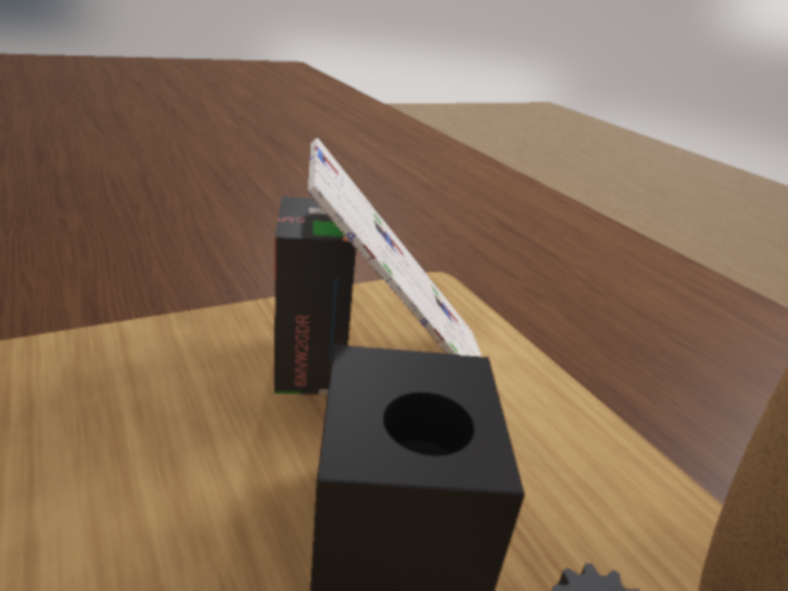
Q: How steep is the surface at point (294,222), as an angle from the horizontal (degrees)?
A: Around 0°
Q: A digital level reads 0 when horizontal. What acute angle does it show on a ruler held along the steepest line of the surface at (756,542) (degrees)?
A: Around 86°
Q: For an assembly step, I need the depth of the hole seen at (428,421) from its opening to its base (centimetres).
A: Around 2 cm
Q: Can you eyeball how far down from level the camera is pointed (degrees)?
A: Around 30°
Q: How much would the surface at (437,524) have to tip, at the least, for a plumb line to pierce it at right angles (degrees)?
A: Around 90°
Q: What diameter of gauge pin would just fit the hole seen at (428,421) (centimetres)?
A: Around 3 cm
